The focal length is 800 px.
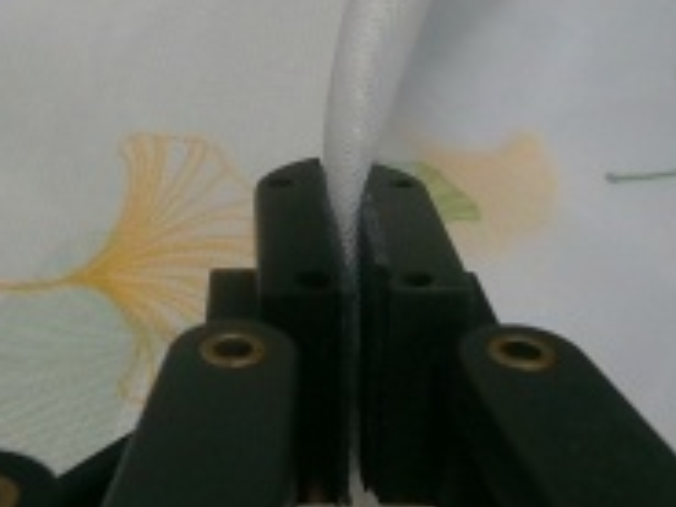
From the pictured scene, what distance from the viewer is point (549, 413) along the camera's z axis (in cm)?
7.0

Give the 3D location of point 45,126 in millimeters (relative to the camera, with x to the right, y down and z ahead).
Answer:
(-69, -30, 184)

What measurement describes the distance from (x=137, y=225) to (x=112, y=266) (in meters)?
0.011

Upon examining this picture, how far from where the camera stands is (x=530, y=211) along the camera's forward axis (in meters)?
0.194

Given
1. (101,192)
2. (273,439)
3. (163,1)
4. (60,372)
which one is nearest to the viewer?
(273,439)

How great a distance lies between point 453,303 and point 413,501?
0.074ft

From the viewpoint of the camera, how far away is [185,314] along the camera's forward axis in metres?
0.167

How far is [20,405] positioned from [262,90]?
0.096m

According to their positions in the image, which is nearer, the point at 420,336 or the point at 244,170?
the point at 420,336

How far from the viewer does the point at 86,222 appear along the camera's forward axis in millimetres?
174

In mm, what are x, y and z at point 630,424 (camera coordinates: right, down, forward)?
(25, 14, 69)

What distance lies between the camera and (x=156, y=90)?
0.195 meters

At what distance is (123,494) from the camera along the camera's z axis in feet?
0.194

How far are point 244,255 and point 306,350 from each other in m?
0.091

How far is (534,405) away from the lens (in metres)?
0.071

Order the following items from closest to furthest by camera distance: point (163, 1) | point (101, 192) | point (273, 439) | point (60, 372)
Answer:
point (273, 439) < point (60, 372) < point (101, 192) < point (163, 1)

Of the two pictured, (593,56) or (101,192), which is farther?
(593,56)

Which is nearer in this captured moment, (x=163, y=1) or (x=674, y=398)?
(x=674, y=398)

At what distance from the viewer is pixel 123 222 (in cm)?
17.5

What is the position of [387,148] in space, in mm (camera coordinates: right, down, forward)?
(12, -26, 197)

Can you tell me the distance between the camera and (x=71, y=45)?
0.649ft

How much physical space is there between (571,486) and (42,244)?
137 mm

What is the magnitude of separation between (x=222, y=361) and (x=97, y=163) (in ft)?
0.388
